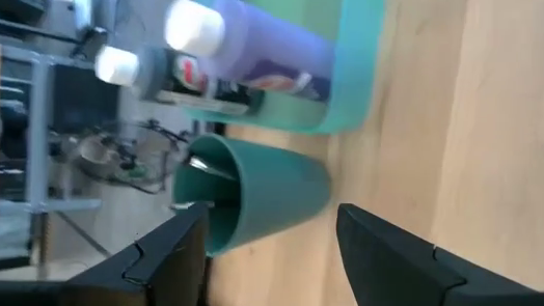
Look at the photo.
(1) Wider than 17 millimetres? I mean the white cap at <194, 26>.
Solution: Yes
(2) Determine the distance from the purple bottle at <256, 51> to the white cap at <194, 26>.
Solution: 39 millimetres
